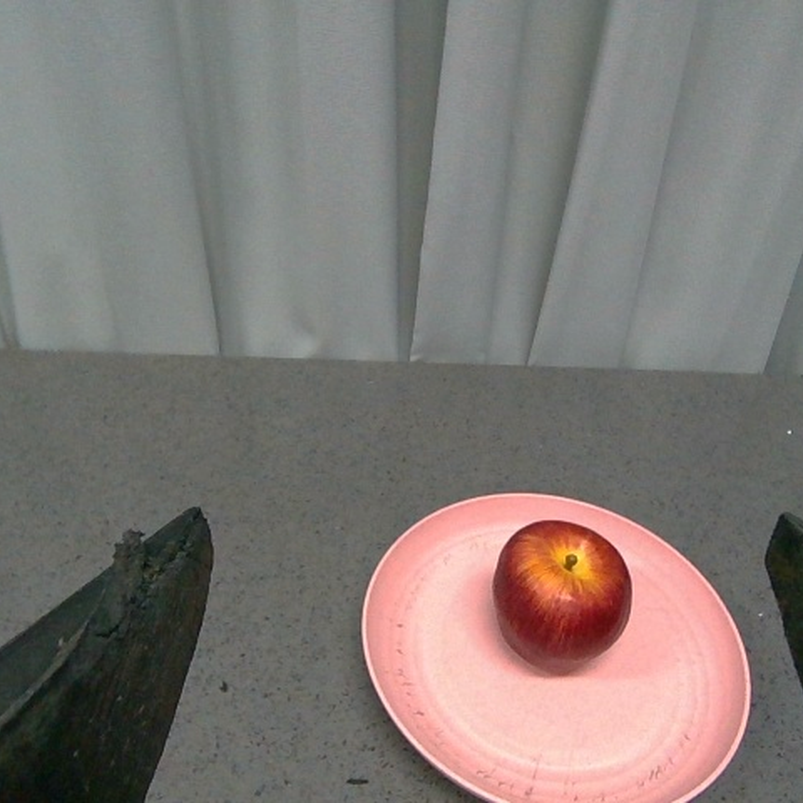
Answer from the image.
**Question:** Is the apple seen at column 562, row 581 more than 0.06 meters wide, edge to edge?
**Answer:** Yep.

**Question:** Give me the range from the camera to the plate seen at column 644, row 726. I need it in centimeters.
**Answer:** 36.7 centimeters.

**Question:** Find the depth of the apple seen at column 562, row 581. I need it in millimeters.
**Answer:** 364 millimeters.

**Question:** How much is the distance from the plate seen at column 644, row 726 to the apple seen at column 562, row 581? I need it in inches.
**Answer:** 3.7 inches.

